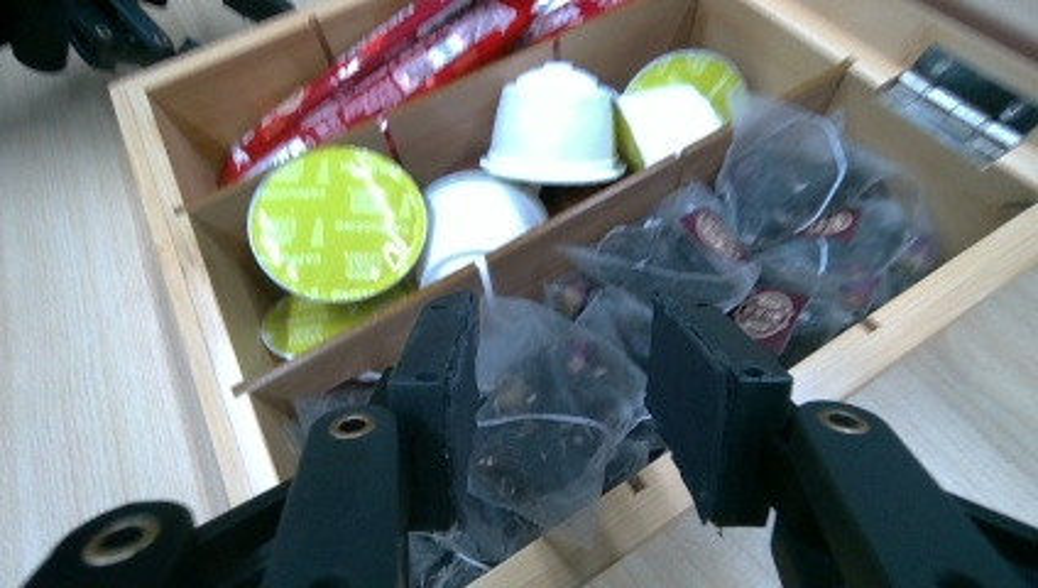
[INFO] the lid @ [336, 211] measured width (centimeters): 5.2
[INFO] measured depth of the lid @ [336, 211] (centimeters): 16.4
